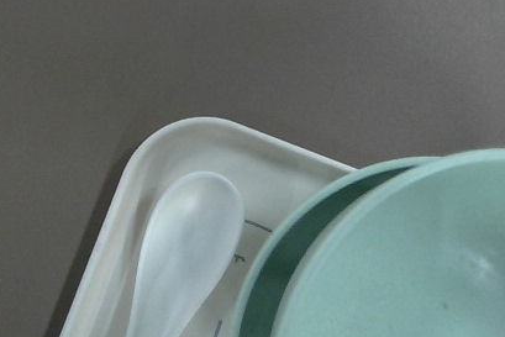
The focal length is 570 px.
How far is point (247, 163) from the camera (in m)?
0.242
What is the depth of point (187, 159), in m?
0.239
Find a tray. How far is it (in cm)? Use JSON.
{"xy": [275, 174], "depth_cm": 24.3}
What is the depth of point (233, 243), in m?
0.225
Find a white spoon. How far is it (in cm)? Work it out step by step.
Pixel: (194, 227)
Endpoints: (137, 272), (209, 294)
Size in pixels = sqrt((209 - 137)^2 + (294 - 272)^2) = 75 px
Actual size ≈ 3.0 cm
Depth = focal length * actual size / size in pixels = 570 * 3.0 / 75 = 22.8 cm
